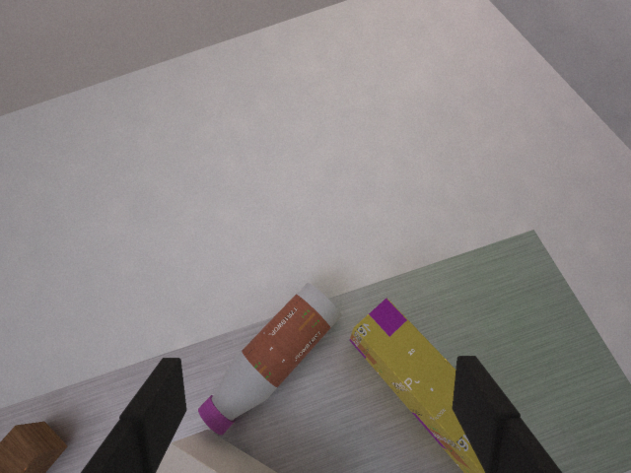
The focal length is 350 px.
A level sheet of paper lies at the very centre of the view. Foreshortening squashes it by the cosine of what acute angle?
approximately 22°
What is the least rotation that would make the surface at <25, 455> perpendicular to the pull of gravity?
approximately 0°
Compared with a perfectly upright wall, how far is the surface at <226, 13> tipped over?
approximately 0°
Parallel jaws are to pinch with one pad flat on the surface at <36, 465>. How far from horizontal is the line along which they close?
approximately 1°
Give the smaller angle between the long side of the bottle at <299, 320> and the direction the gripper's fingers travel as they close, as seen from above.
approximately 46°
